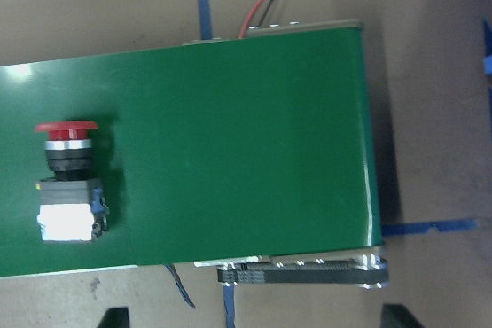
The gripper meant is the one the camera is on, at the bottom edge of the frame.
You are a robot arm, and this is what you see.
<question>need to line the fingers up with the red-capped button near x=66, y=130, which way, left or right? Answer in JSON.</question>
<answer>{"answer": "left"}</answer>
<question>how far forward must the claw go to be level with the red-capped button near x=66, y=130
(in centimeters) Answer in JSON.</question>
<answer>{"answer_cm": 12.5}</answer>
